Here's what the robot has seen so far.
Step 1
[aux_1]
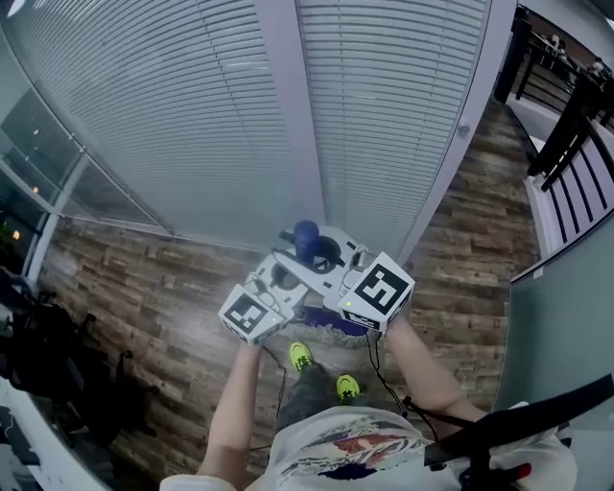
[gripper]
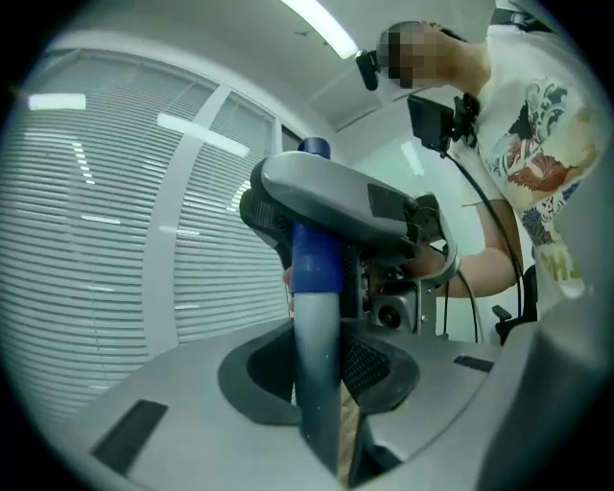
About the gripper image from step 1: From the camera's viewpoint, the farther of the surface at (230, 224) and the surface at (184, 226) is the surface at (230, 224).
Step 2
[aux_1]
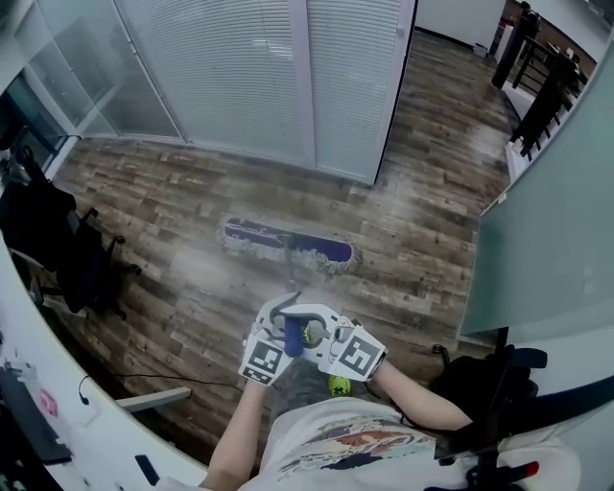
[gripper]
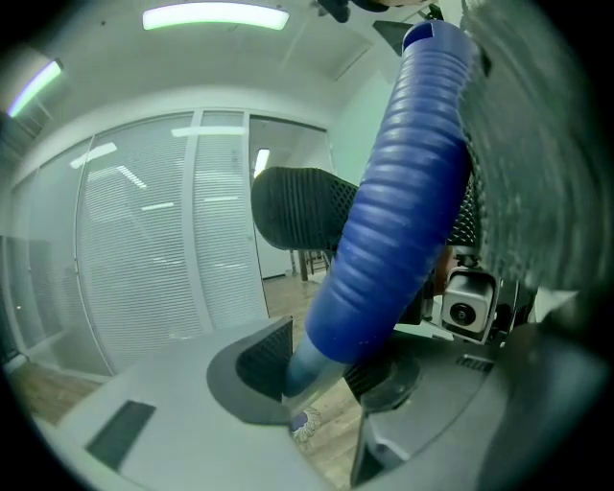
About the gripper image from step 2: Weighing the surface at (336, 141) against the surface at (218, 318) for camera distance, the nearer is the surface at (218, 318).
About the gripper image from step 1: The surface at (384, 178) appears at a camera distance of 48.9 inches.
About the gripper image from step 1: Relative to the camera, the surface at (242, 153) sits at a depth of 24.1 inches.
